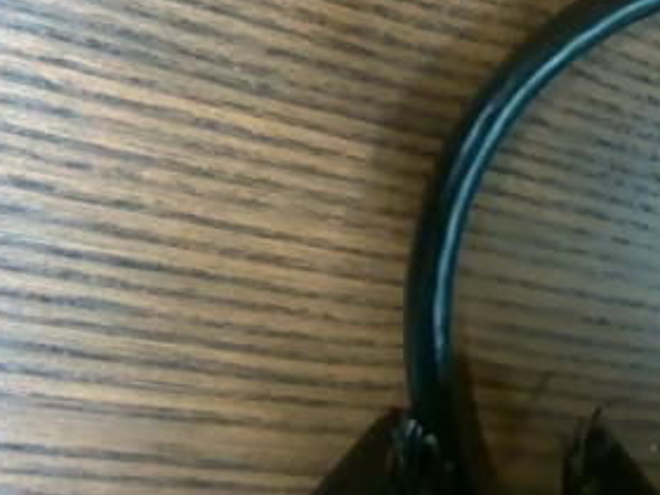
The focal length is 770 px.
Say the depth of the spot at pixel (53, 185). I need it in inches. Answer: It's 3.4 inches away.
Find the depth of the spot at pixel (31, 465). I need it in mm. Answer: I'd say 97 millimetres.
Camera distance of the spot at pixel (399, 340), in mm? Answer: It's about 95 millimetres away.
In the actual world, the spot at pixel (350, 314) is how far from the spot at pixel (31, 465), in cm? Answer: About 3.9 centimetres.
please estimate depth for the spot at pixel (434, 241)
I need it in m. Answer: 0.088 metres, roughly.
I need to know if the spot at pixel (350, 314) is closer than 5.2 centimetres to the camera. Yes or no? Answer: No.
